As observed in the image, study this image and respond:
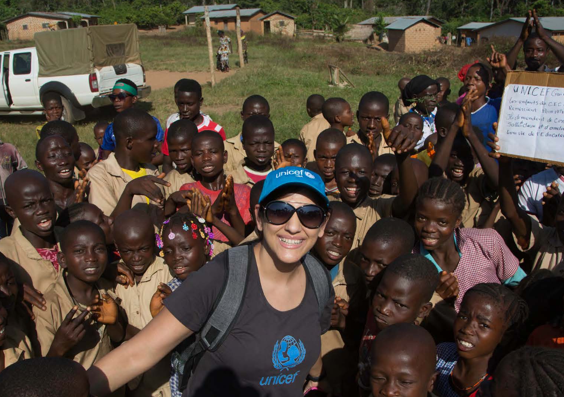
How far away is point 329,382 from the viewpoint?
2.93 metres

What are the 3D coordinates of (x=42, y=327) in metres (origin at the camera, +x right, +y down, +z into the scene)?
(-1.35, 0.73, 2.81)

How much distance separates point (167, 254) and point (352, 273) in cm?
115

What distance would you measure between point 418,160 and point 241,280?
2280 mm

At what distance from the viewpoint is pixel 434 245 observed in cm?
304

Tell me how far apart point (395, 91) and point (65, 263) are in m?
15.5

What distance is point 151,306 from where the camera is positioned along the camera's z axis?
2726mm

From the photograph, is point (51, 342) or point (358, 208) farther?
point (358, 208)

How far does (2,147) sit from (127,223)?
324 cm

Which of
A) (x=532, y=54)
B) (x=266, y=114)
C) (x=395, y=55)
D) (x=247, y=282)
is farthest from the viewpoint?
(x=395, y=55)

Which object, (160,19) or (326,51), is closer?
(326,51)

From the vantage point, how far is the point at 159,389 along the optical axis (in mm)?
3036

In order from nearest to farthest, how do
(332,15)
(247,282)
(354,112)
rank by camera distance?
(247,282) → (354,112) → (332,15)

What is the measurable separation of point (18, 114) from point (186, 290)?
13.5 meters

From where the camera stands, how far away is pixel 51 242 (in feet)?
11.3

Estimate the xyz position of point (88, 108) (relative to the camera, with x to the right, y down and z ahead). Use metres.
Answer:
(-5.49, -2.55, 14.42)

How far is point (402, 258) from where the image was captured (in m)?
2.70

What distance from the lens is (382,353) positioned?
2.14 metres

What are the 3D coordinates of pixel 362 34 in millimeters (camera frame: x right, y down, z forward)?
(6762, -13752, 43209)

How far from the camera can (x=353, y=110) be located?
538 inches

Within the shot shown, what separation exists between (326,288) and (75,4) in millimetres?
64070

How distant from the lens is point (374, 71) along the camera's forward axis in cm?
2353

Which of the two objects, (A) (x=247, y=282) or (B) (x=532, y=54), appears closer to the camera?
(A) (x=247, y=282)
